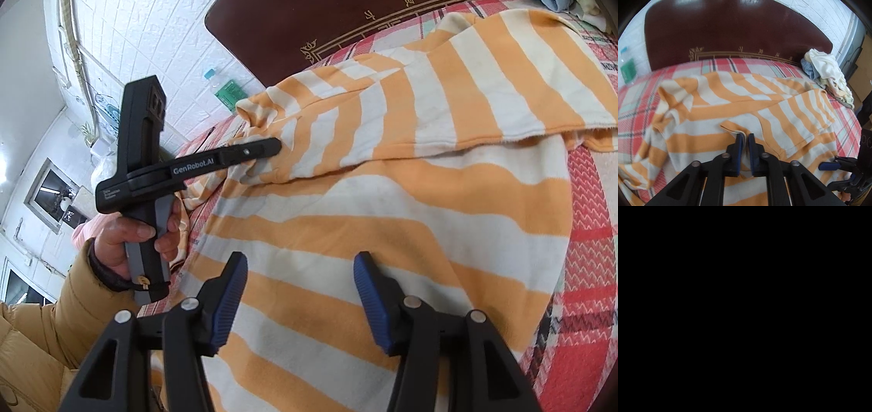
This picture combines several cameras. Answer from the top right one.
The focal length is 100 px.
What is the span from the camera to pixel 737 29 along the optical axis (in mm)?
210

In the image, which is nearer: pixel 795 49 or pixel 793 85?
pixel 793 85

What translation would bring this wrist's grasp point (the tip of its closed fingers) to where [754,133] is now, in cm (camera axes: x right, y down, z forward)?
(1.3, -0.4, 0.0)

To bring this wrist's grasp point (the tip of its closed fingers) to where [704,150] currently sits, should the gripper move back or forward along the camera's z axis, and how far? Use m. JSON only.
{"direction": "back", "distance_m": 0.019}

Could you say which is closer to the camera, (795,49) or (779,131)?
(779,131)

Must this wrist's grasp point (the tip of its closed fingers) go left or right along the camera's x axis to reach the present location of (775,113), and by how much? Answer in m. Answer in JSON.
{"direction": "right", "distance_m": 0.052}

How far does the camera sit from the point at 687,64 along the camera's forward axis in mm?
223

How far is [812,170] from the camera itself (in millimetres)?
113

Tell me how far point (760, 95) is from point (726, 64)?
5.47 inches

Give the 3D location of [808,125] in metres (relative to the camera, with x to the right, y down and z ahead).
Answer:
(0.124, 0.028, 0.164)

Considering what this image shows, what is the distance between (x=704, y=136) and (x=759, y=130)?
7.8 centimetres

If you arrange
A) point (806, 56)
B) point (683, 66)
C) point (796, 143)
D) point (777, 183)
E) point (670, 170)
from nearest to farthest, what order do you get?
point (777, 183), point (670, 170), point (796, 143), point (683, 66), point (806, 56)

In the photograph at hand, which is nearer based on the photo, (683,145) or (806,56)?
(683,145)

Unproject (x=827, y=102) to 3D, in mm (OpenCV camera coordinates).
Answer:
(248, -26, 217)

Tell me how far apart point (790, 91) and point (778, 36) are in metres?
0.215

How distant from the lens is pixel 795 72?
30.3 cm

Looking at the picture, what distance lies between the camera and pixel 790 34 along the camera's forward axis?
0.813ft

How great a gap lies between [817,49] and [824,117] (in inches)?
15.10

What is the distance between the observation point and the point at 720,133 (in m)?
0.130

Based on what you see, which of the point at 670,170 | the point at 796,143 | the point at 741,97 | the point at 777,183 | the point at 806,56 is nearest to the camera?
the point at 777,183

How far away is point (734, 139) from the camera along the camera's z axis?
12.8 centimetres

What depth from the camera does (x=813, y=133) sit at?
0.153m

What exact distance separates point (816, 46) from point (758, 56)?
12.44 inches

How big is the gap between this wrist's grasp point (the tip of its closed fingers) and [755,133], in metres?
0.014

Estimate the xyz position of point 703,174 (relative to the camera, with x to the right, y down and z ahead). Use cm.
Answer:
(-3.5, 5.3, 6.4)

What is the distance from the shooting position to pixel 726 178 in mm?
97

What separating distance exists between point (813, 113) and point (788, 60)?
0.273 m
